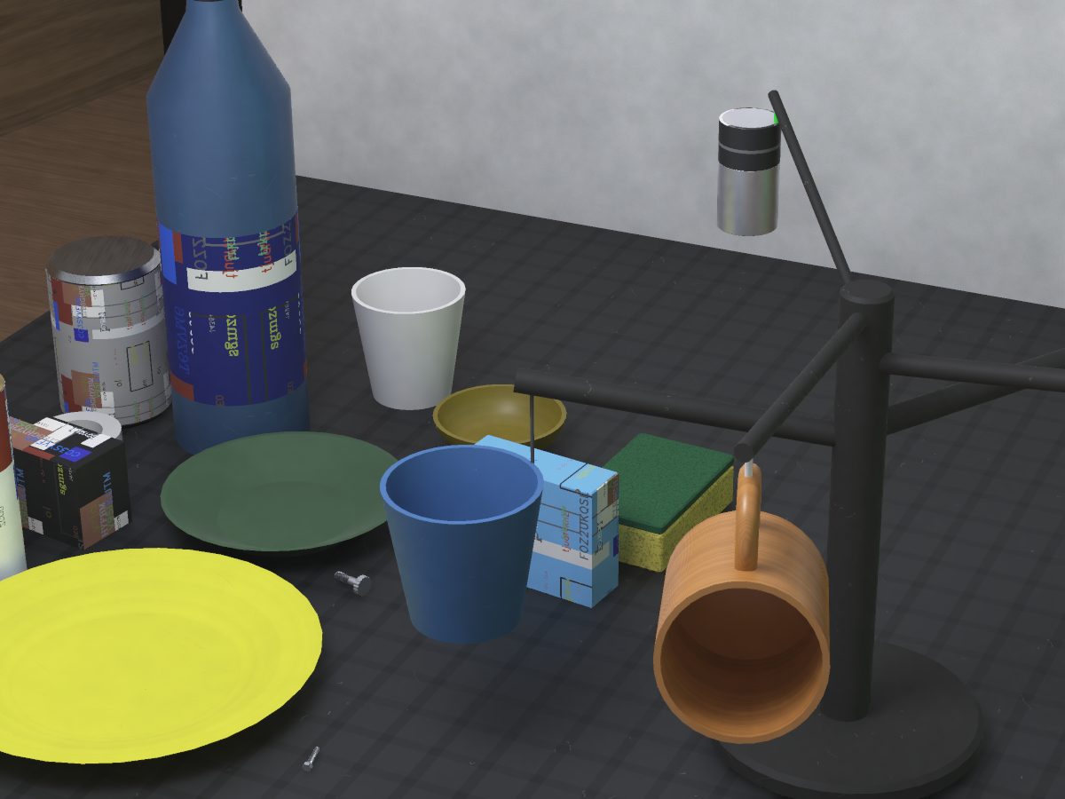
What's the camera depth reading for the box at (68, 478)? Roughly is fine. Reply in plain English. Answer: Relative to the camera, the box at (68, 478) sits at a depth of 1.5 m.
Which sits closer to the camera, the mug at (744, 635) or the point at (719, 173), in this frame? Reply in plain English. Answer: In the depth comparison of the mug at (744, 635) and the point at (719, 173), the closer one is the mug at (744, 635).
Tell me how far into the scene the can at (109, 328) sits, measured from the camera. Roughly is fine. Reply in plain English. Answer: In camera coordinates, the can at (109, 328) has a depth of 1.6 m.
